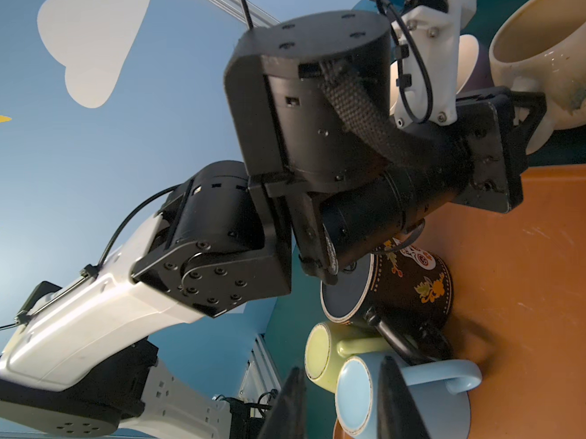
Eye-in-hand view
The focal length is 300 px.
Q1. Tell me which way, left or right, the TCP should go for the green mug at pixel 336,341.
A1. right

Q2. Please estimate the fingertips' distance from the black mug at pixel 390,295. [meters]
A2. 0.212

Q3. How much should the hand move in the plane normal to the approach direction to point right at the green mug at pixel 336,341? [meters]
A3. right: 0.012 / down: 0.174

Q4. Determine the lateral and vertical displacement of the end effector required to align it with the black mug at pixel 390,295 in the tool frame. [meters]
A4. right: 0.063 / down: 0.111

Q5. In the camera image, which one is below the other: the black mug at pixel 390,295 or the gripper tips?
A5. the gripper tips

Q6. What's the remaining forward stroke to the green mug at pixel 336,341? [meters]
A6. 0.172

